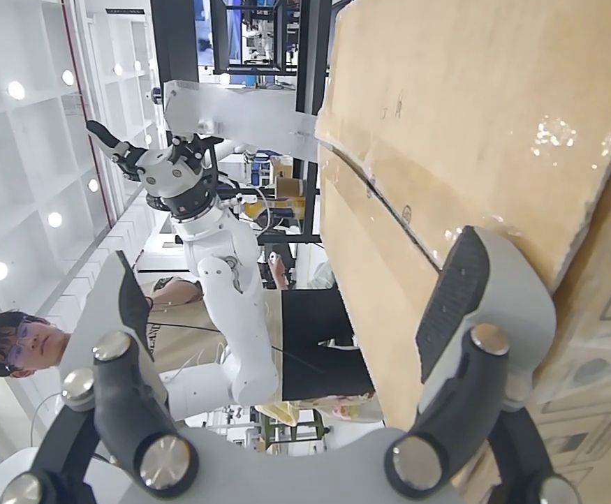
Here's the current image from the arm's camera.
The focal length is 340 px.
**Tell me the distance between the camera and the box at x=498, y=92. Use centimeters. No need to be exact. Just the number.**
10

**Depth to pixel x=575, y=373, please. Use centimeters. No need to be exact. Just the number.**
10

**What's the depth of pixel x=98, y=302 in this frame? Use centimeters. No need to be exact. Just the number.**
10

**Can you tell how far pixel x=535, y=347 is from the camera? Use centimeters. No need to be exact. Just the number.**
8

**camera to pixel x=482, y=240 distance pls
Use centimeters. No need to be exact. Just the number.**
9

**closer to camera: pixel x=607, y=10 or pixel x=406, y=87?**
pixel x=607, y=10

